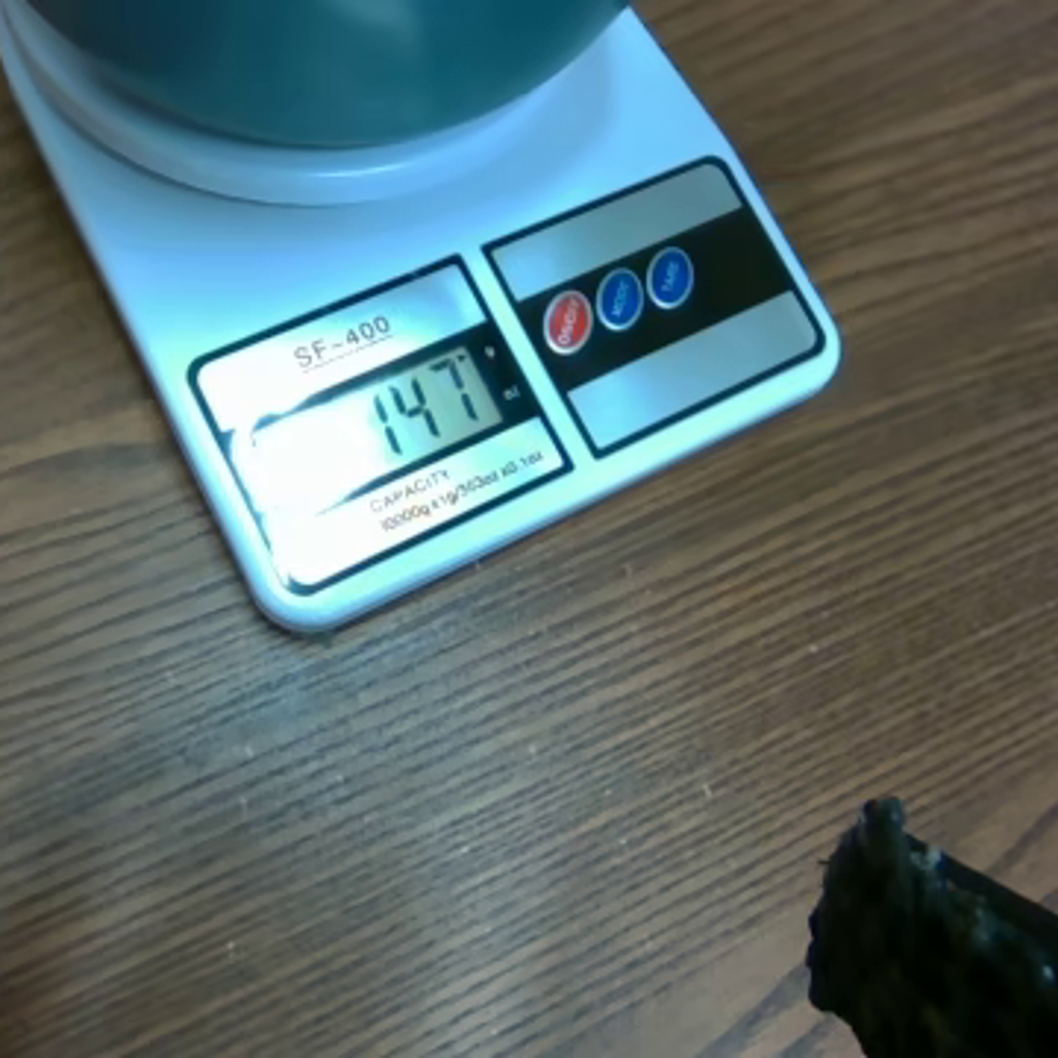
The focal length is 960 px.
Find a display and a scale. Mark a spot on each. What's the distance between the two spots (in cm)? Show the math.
Display: at (342, 442), depth ≈ 20.4 cm
Scale: at (459, 321), depth ≈ 21.3 cm
Gap in the image plane ≈ 3.8 cm
Depth gap = 21.3 − 20.4 = 0.9 cm
Straight-line distance = √(gap in the image plane² + depth gap²) = √(3.8² + 0.9²) = 3.9 cm
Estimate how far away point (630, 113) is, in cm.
23.3
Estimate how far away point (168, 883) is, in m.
0.189
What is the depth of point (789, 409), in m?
0.237
